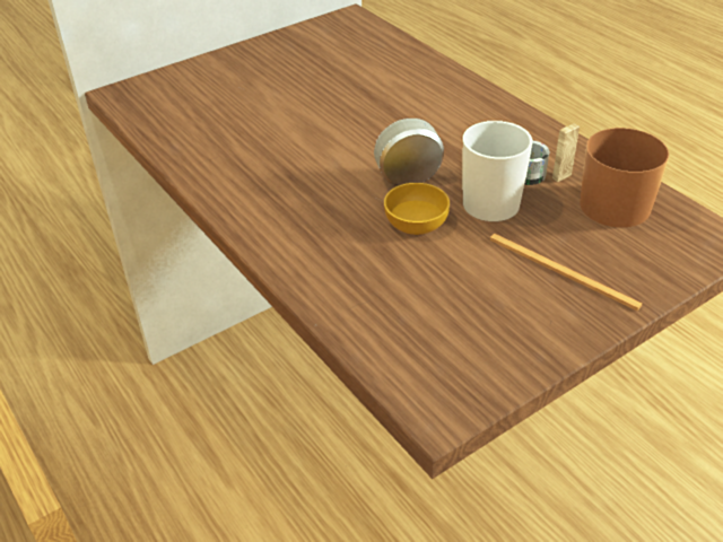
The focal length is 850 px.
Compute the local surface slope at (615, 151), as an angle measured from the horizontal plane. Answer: 87°.
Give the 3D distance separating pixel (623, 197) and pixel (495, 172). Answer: 15 centimeters.
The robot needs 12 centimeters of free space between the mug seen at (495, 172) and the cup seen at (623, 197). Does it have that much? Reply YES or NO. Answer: NO.
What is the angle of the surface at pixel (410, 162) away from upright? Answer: 0°.
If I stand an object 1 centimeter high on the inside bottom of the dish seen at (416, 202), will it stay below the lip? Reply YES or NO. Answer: YES.
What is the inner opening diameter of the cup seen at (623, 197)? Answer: 9 centimeters.
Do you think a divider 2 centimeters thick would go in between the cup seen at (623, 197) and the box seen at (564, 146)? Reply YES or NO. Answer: YES.
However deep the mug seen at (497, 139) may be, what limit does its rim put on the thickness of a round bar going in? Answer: 8 centimeters.
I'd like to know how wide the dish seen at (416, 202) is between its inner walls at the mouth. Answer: 8 centimeters.
